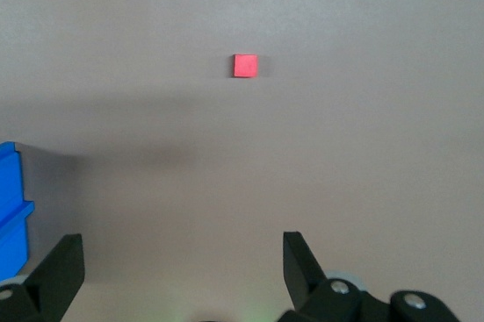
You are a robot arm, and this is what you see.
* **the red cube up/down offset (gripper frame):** Up by 9.4 cm.
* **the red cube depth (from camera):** 55.1 cm.
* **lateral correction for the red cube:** Right.
